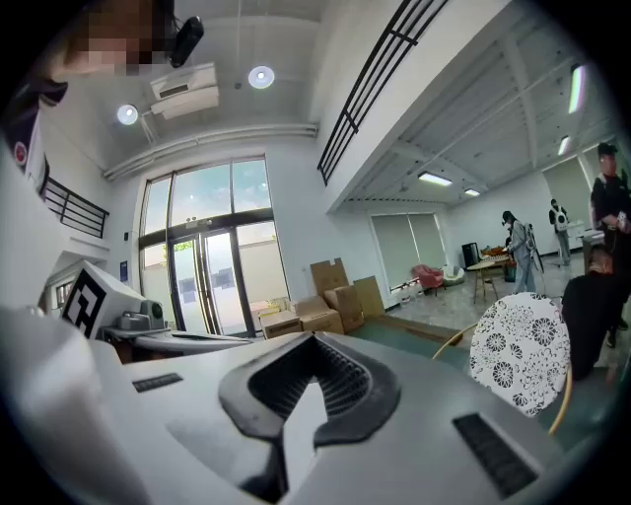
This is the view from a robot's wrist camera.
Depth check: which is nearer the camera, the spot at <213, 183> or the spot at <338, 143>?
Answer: the spot at <338, 143>
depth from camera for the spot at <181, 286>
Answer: roughly 2.52 metres
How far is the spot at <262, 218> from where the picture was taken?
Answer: roughly 3.12 metres
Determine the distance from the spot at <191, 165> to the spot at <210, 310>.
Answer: roughly 3.64 metres
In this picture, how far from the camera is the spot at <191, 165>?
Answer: roughly 2.82 metres
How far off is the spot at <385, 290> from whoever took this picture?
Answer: roughly 3.33 metres
